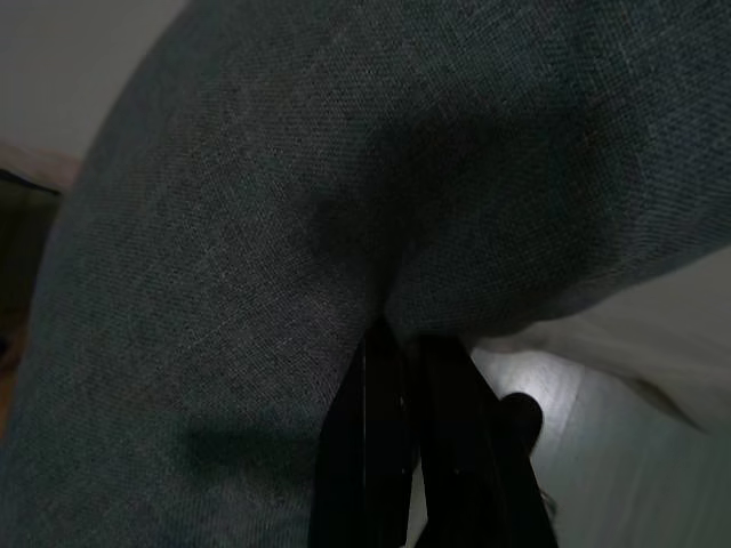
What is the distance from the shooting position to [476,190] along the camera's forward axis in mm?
77

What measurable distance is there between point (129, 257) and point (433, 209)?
66 mm

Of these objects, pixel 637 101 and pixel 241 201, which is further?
pixel 241 201

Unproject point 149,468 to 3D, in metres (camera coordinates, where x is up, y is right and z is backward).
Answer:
(-0.043, -0.047, -0.100)

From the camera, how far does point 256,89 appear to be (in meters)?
0.087

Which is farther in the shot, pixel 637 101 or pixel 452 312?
pixel 452 312

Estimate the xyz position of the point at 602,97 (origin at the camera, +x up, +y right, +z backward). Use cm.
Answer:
(2.4, 3.3, -6.5)

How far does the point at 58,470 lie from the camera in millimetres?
109

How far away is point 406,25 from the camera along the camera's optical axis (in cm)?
7.5

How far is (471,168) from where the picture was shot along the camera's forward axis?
7.6cm

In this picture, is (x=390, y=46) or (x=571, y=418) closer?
(x=390, y=46)

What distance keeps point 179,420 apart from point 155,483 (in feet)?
0.052

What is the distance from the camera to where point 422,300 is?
9.0 cm

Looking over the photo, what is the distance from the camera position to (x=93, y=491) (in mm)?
105

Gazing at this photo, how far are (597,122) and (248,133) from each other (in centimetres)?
6.0

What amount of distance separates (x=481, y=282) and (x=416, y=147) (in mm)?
27

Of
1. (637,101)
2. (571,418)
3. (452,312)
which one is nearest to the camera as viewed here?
(637,101)

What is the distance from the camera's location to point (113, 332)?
10.2 centimetres

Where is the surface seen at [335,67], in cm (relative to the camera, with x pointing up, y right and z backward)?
(3.5, -0.5, -7.9)

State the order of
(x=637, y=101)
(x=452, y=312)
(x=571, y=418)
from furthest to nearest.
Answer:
(x=571, y=418), (x=452, y=312), (x=637, y=101)

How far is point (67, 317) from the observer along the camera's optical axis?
0.109m

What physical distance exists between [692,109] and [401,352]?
5.9 cm

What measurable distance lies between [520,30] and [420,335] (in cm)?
5.5
